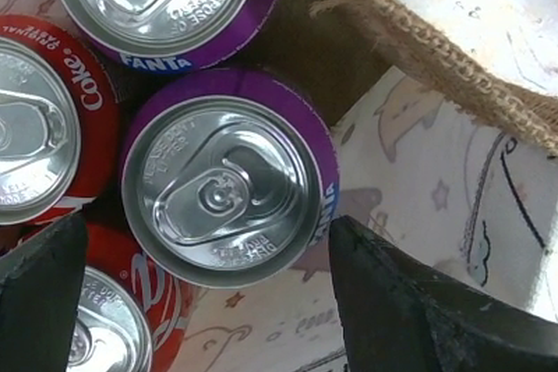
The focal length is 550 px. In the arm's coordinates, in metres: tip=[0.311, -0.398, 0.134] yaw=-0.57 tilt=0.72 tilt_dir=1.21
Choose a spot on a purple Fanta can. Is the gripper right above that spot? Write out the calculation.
Purple Fanta can: pixel (226, 190)
Where the gripper would land: (208, 231)
Offset right in the picture ≈ 0.005 m
Offset up in the picture ≈ 0.013 m
Picture right, in the arm's axes = (cos(yaw), sin(yaw)) = (cos(-0.57), sin(-0.57)) = (0.842, -0.540)
Picture up, in the arm's axes = (-sin(yaw), cos(yaw)) = (0.540, 0.842)
Move = offset right × picture right + offset up × picture up = 0.005 × (0.842, -0.540) + 0.013 × (0.540, 0.842) = (0.011, 0.008) m
Target = tip + move = (0.311, -0.398) + (0.011, 0.008) = (0.322, -0.390) m
Distance to move = √(0.011² + 0.008²) = 0.014 m
Lined up (within 0.02 m)? 0.014 < 0.02, so yes
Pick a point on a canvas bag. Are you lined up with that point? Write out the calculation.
Canvas bag: pixel (456, 230)
Where the gripper would land: (208, 231)
Offset right in the picture ≈ 0.062 m
Offset up in the picture ≈ 0.005 m
Picture right, in the arm's axes = (cos(yaw), sin(yaw)) = (cos(-0.57), sin(-0.57)) = (0.842, -0.540)
Picture up, in the arm's axes = (-sin(yaw), cos(yaw)) = (0.540, 0.842)
Move = offset right × picture right + offset up × picture up = 0.062 × (0.842, -0.540) + 0.005 × (0.540, 0.842) = (0.055, -0.029) m
Target = tip + move = (0.311, -0.398) + (0.055, -0.029) = (0.366, -0.427) m
Distance to move = √(0.055² + (-0.029)²) = 0.062 m
Lined up (within 0.02 m)? 0.062 ≥ 0.02, so no
